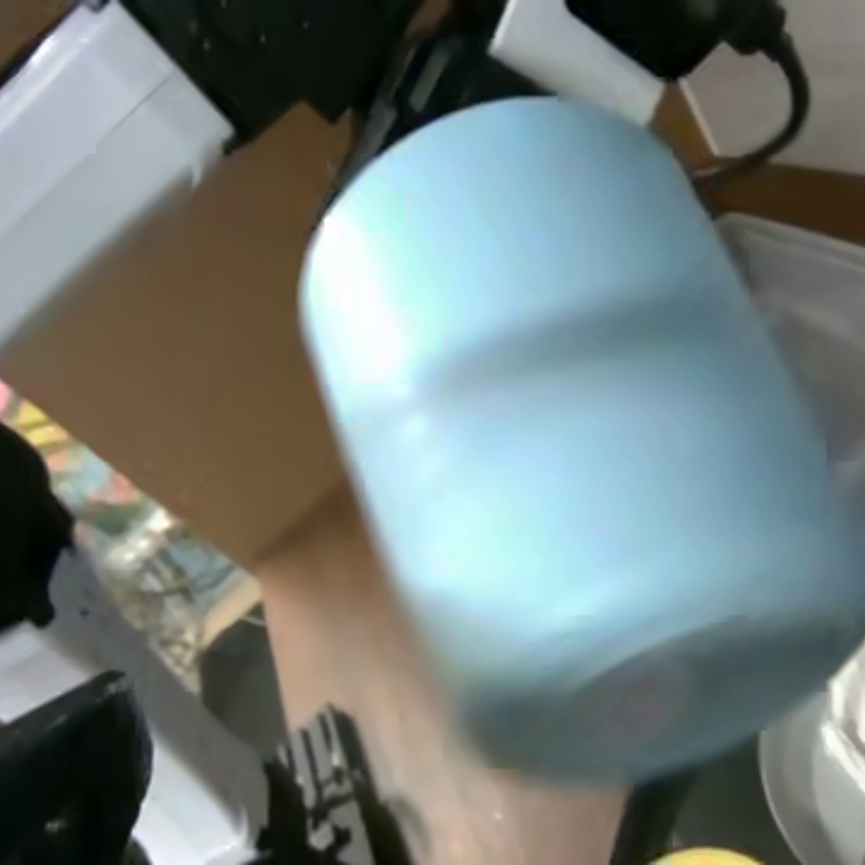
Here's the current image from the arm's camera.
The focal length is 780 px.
<question>For pointing straight at the spot at [568, 433], is the needed shift up or down in the camera frame? Tell me briefly.</question>
<answer>Go up to aim at the spot at [568, 433].</answer>
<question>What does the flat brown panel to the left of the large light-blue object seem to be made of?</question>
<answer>Cardboard</answer>
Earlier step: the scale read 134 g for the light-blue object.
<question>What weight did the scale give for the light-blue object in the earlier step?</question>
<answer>The scale gave a weight of 134 g.</answer>
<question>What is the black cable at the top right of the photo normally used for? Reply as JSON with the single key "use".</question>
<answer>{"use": "carrying electrical power or signals"}</answer>
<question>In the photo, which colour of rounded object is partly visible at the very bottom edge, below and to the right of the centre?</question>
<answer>A yellow one</answer>
